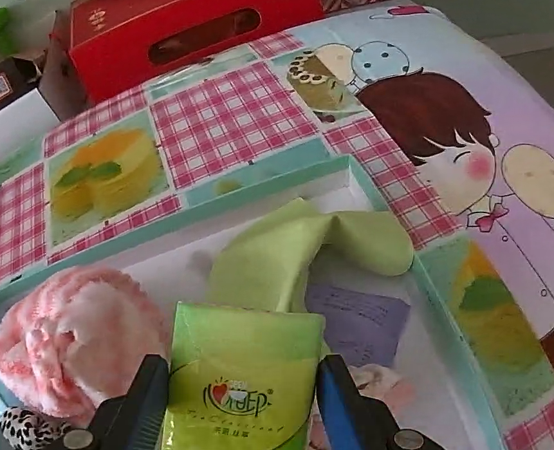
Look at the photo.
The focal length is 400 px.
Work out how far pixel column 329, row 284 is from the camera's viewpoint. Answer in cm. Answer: About 22.7 cm
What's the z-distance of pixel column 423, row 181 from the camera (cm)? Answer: About 27.0 cm
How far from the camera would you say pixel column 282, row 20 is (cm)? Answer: About 48.0 cm
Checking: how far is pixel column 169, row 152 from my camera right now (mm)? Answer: About 327 mm
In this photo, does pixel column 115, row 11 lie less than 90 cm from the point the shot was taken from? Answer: Yep
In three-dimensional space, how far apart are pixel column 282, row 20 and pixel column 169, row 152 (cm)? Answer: About 28.0 cm
